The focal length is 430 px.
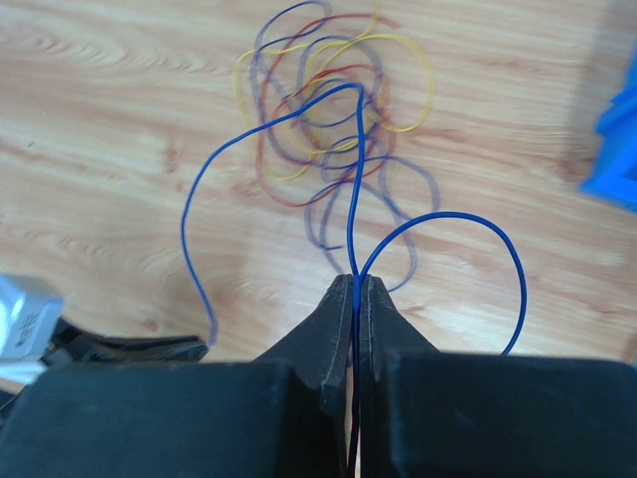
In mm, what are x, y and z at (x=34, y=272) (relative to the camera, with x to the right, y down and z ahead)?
(-302, 36, 482)

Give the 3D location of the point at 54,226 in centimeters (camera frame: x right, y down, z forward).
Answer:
(-27.8, -1.3, 47.7)

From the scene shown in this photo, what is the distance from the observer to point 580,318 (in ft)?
1.162

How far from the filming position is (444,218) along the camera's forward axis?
383 mm

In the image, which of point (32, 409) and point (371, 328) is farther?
point (371, 328)

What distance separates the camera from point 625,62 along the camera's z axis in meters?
0.348

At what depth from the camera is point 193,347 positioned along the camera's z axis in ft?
1.246

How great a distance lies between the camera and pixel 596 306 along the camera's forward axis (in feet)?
1.153

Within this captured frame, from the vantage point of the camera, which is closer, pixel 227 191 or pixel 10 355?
pixel 10 355

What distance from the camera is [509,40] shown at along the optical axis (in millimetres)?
372

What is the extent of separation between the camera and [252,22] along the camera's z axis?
1.407 ft

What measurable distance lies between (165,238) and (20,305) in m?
0.196

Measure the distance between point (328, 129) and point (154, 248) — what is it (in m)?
0.213

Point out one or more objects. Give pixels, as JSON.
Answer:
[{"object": "blue cable", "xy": [357, 179]}]

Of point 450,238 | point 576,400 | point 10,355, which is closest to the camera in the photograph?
point 576,400

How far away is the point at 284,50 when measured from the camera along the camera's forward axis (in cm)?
42.0

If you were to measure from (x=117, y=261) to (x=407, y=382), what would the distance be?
0.476 m

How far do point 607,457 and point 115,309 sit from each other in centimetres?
49.1
